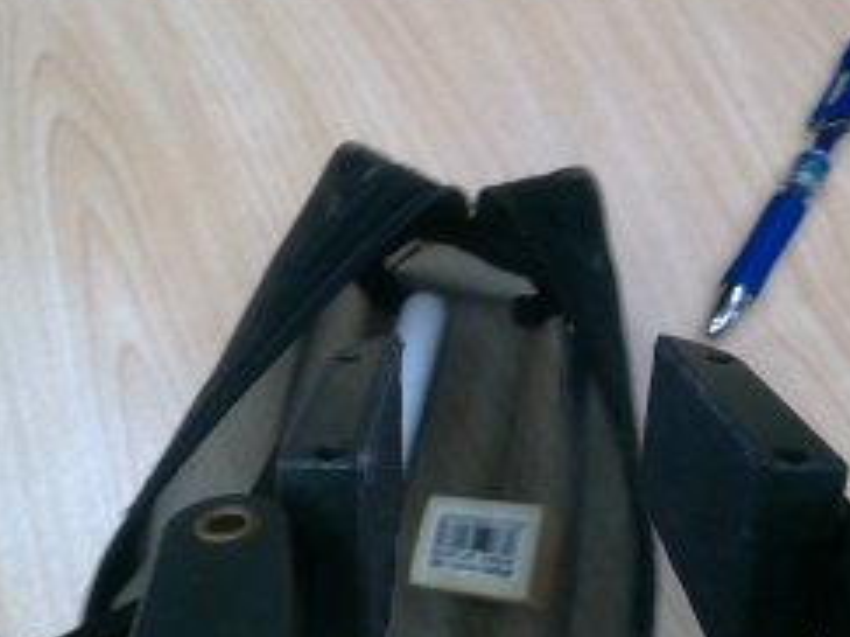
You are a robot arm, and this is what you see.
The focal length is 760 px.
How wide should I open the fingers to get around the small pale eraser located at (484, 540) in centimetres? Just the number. 2.1
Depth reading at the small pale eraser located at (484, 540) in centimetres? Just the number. 18.0
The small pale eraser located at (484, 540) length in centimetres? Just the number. 3.3
